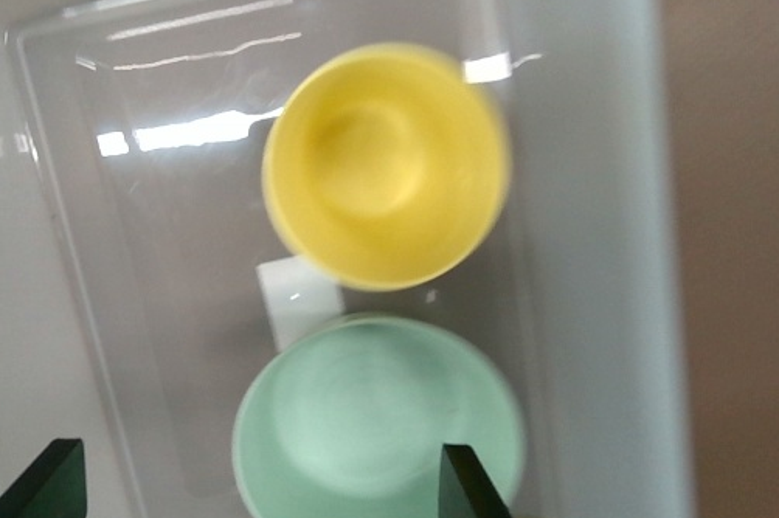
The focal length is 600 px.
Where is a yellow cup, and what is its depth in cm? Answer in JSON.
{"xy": [388, 165], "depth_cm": 27.0}
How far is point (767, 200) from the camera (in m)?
0.273
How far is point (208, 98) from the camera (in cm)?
27.5
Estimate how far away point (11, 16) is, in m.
0.261
